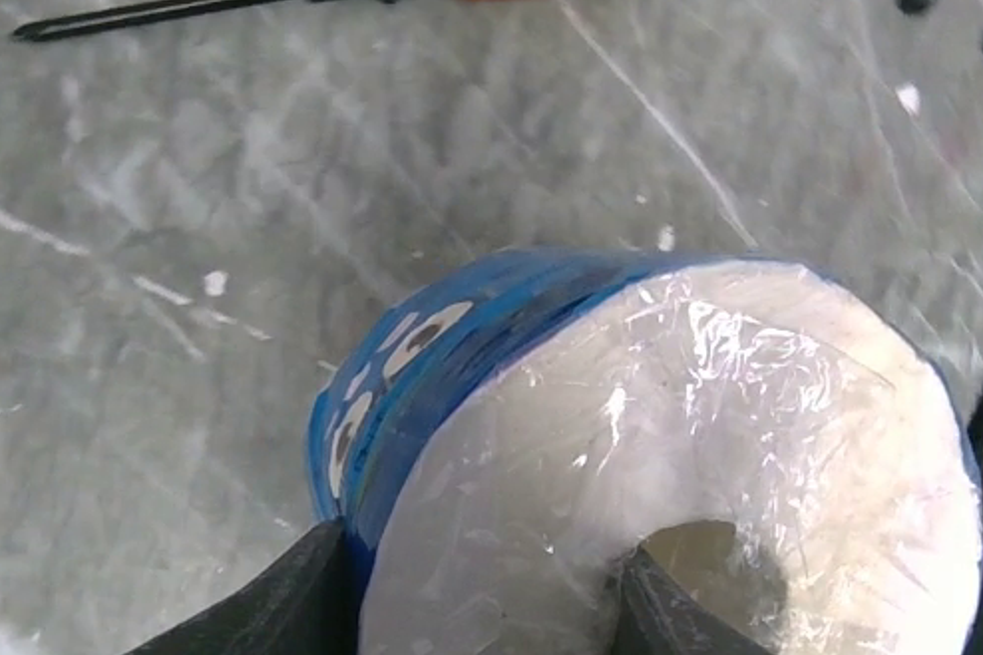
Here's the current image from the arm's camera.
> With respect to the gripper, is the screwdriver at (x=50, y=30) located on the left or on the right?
Left, judging by the image.
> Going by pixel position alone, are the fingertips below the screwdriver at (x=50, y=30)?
Yes.
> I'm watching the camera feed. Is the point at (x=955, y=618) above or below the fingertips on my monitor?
The point at (x=955, y=618) appears below the fingertips in the image.
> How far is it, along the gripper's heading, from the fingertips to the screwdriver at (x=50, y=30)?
158 millimetres.
